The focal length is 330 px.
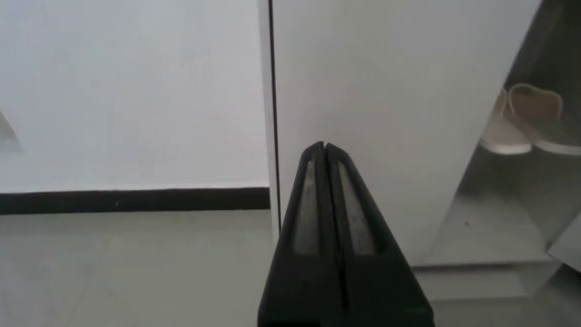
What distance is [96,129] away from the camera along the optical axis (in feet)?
2.119

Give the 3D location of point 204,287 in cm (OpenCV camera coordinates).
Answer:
(-16.7, 24.2, 64.6)

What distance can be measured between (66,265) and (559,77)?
38.67 inches

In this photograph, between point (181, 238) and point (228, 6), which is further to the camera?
point (181, 238)

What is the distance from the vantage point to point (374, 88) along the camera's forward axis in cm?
31.9

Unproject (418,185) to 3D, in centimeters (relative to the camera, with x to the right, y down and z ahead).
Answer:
(16.0, 2.8, 41.0)

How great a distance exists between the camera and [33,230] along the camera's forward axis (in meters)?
0.745

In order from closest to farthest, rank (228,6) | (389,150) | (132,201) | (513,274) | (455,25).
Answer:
(455,25) → (389,150) → (228,6) → (513,274) → (132,201)

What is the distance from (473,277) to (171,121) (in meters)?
0.659

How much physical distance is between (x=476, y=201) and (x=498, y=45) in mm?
413

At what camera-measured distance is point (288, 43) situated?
0.285 m

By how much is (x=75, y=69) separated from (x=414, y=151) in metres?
0.568

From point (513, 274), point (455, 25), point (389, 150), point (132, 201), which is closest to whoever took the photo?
point (455, 25)

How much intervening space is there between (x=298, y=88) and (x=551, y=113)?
1.351ft

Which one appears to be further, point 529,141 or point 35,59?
point 35,59

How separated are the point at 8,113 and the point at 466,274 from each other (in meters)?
0.923

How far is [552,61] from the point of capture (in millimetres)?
547

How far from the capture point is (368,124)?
345mm

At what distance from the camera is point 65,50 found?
556 millimetres

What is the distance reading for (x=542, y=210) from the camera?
0.570 meters

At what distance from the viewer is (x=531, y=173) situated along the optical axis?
0.595 meters

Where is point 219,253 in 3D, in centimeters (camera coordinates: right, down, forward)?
(-15.1, 18.9, 69.7)

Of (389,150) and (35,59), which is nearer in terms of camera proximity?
(389,150)
